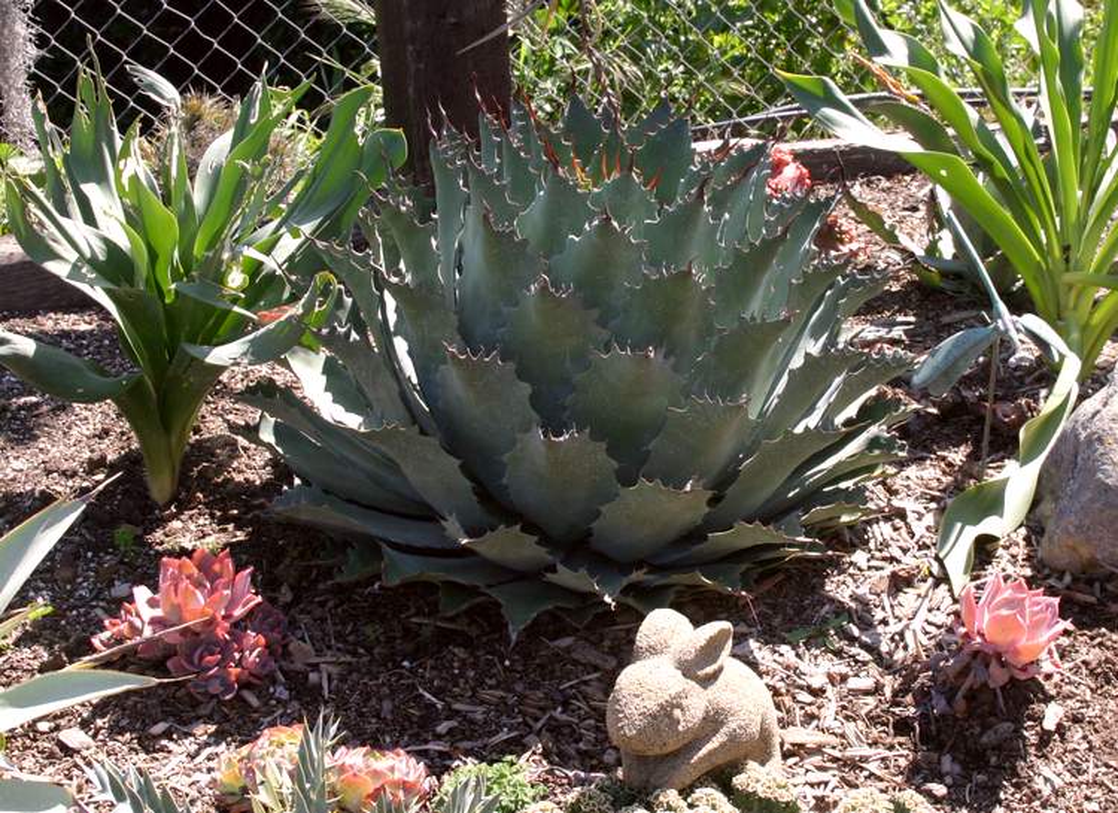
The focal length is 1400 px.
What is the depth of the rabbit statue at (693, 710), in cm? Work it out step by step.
Opposite edges: (671, 608), (671, 790)
Actual span ~ 27.4 cm
Span in the image = 790 - 608 = 182 px
Distance from the camera = focal length * actual span / span in the image = 1400 * 27.4 / 182 = 210.8 cm
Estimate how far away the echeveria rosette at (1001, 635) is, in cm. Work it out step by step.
Opposite edges: (997, 571), (997, 690)
Actual span ~ 19.8 cm
Span in the image = 690 - 571 = 119 px
Distance from the camera = focal length * actual span / span in the image = 1400 * 19.8 / 119 = 232.9 cm
